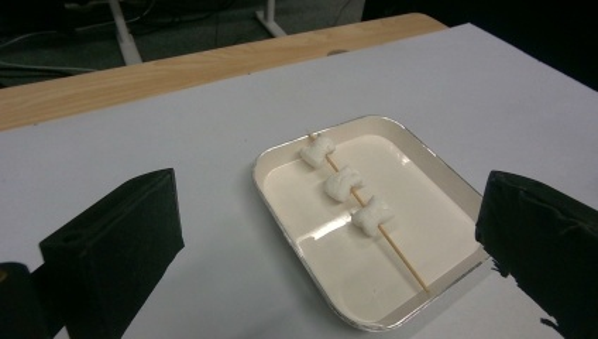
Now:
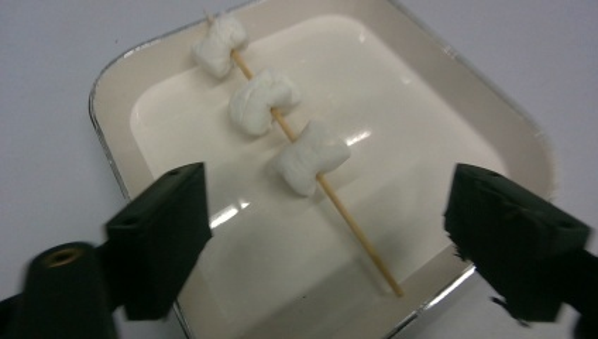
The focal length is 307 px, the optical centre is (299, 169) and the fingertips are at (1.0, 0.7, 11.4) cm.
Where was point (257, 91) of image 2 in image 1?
[345, 177]
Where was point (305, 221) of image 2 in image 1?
[370, 251]
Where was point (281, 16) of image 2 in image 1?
[346, 135]
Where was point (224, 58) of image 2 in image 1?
[322, 158]
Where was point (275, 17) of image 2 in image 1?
[343, 136]
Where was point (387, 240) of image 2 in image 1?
[418, 262]
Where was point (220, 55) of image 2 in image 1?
[321, 156]
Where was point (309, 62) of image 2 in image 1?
[363, 162]
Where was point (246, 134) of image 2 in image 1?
[334, 201]
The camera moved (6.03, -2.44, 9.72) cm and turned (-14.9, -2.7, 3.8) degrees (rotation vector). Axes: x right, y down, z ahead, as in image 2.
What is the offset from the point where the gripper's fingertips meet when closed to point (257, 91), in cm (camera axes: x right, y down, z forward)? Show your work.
In image 1: (345, 177)
Lens distortion: small
Without the rotation = (345, 177) rotated by (14.9, 2.7, -3.8) degrees = (359, 92)
Shift in x = 359 - 257 = 102 px
Pixels from centre = 359 - 299 = 60 px
Depth = (focal length * move right - pixels from centre * move ahead) / shift = (307 * 6.03 - 60 * 9.72) / 102 = (1851.21 - 583.2) / 102 = 1268.01 / 102 = 12.4 cm
Right of the camera = (x - centre x) * depth / focal length = (257 - 299) * 12.4 / 307 = -1.7 cm
Down from the camera = (y - centre y) * depth / focal length = (91 - 169) * 12.4 / 307 = -3.2 cm
From the fingertips = (right, down, depth) - fingertips = (-1.7, -3.2, 12.4) - (1.0, 0.7, 11.4) = (-2.7, -3.9, 1.0) cm
Between the fingers? no
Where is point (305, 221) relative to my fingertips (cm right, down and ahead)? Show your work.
In image 1: (370, 251)
Lens distortion: small
Without the rotation = (370, 251) rotated by (14.9, 2.7, -3.8) degrees = (386, 165)
Shift in x = 386 - 305 = 81 px
Pixels from centre = 386 - 299 = 87 px
Depth = (focal length * move right - pixels from centre * move ahead) / shift = (307 * 6.03 - 87 * 9.72) / 81 = (1851.21 - 845.64) / 81 = 1005.57 / 81 = 12.4 cm
Right of the camera = (x - centre x) * depth / focal length = (305 - 299) * 12.4 / 307 = 0.2 cm
Down from the camera = (y - centre y) * depth / focal length = (221 - 169) * 12.4 / 307 = 2.1 cm
From the fingertips = (right, down, depth) - fingertips = (0.2, 2.1, 12.4) - (1.0, 0.7, 11.4) = (-0.8, 1.4, 1.0) cm
Between the fingers? maybe
